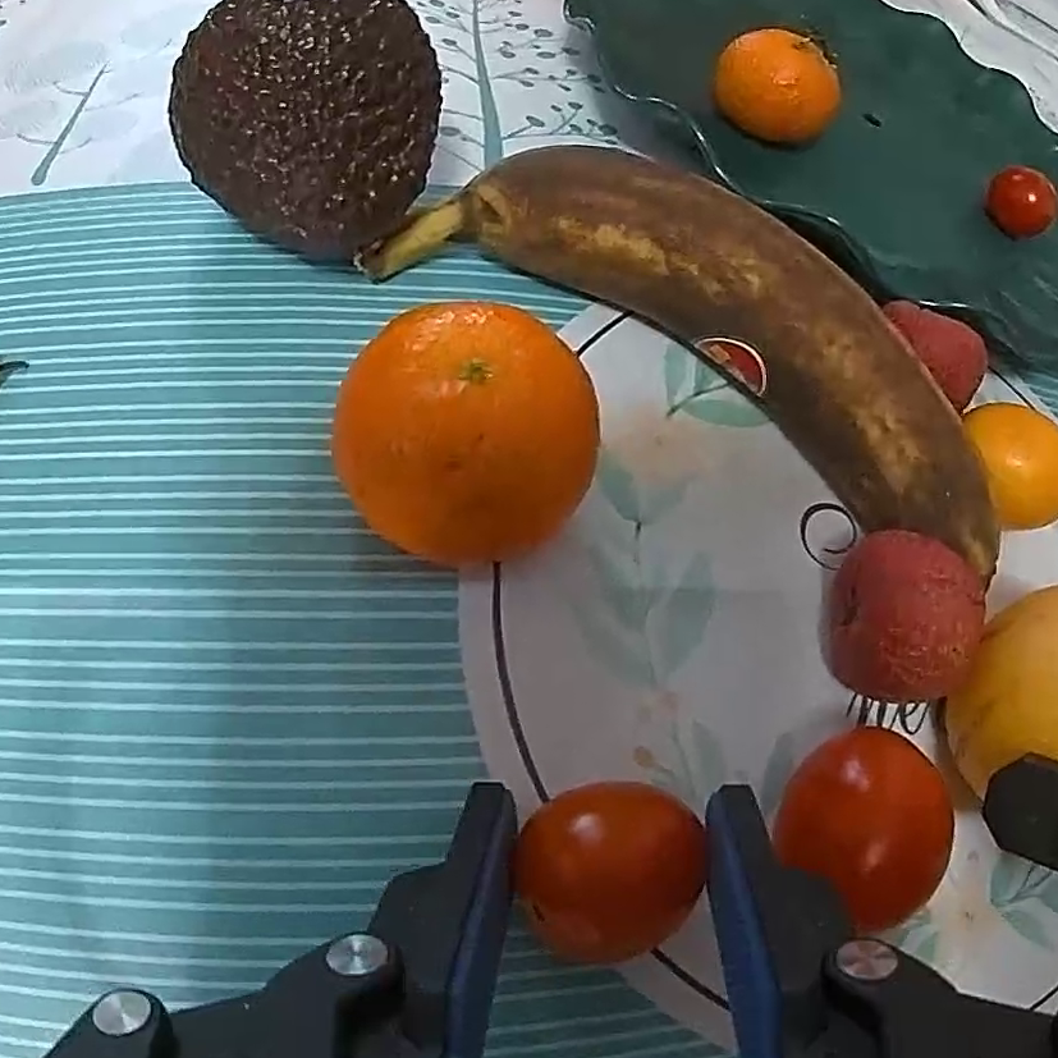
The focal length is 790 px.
> Which side of the banana is the inner side, facing the small orange at pixel [463, 417], in the image, left or right?
Left.
> In a coordinate system for this image where y increases upward, would the banana get a lower y value than the small orange at pixel [463, 417]?
No.
> If the small orange at pixel [463, 417] tows the banana behind it, which way is the pair heading in the image, right or left?
Left.
